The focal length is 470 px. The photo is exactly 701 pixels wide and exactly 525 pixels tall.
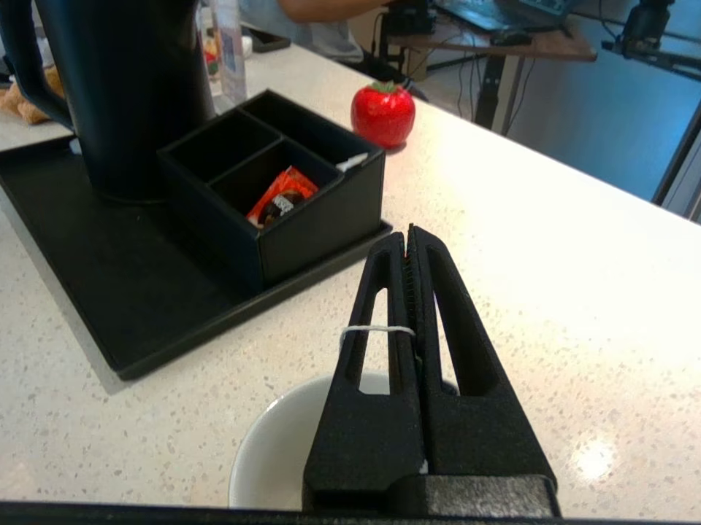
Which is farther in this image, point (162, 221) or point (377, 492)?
point (162, 221)

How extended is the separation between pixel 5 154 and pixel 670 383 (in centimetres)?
65.0

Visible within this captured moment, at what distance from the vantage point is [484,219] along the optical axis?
44.8 centimetres

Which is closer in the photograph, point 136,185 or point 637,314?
point 637,314

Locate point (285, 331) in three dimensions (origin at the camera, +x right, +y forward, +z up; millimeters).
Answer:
(-46, 338, -49)

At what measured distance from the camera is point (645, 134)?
4.459 ft

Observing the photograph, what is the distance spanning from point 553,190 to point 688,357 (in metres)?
0.230

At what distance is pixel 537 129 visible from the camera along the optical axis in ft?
5.375

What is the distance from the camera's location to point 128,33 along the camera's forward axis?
37.2 cm

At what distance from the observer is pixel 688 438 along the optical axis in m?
0.267

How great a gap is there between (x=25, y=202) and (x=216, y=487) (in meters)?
0.368

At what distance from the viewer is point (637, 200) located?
1.579ft

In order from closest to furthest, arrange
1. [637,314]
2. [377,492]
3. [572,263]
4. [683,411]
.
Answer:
[377,492], [683,411], [637,314], [572,263]

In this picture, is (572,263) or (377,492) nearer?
(377,492)

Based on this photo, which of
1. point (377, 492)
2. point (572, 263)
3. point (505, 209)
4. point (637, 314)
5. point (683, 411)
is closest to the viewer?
point (377, 492)

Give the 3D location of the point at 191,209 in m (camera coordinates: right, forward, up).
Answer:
(-0.133, 0.400, 0.045)

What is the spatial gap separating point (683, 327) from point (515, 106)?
1.523 m

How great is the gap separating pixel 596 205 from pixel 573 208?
27mm

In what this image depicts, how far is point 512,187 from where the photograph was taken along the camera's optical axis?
19.50 inches

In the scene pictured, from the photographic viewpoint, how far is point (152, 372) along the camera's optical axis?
1.019 feet

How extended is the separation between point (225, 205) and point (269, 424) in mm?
203

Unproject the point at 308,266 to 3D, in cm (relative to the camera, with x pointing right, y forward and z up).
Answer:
(-3.2, 37.1, -0.3)

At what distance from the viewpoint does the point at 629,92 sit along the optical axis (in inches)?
53.33
